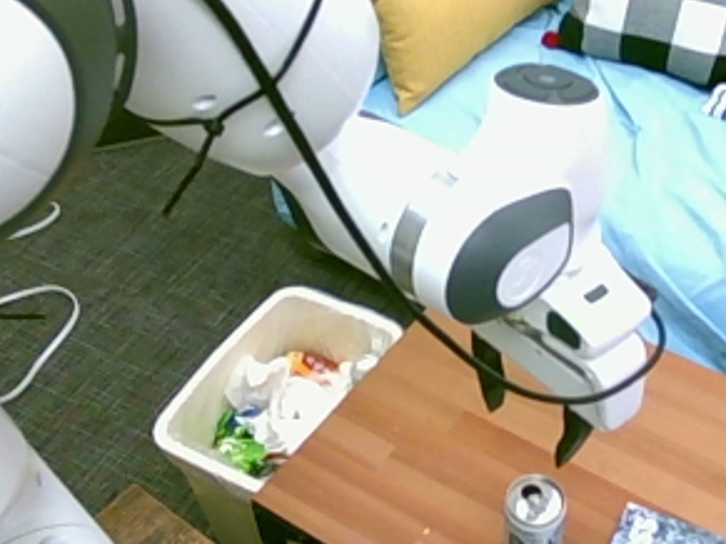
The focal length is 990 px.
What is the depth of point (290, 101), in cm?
39.1
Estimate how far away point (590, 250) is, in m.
0.692
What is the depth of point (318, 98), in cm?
39.9
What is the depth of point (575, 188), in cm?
63.8
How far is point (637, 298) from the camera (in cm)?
70.2
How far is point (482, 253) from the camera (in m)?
0.582
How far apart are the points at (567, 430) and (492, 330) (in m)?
0.101
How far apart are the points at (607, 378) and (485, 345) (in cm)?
16.5
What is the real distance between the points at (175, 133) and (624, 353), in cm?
39.5
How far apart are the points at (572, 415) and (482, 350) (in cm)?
10.8
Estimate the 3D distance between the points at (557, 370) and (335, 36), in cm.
41.2
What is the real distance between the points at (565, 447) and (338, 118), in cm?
46.3
